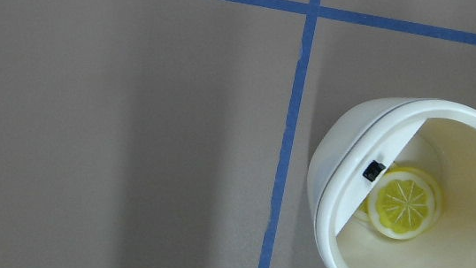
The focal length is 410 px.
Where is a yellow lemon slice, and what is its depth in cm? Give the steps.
Position in the image: (401, 203)
Endpoints: (377, 229), (425, 181)
Span in pixels = sqrt((425 - 377)**2 + (229 - 181)**2) = 68 px
Actual span ~ 5.9 cm
Depth = focal length * actual span / span in pixels = 410 * 5.9 / 68 = 35.6 cm
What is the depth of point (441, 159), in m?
0.360
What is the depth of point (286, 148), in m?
0.373
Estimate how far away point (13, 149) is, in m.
0.384
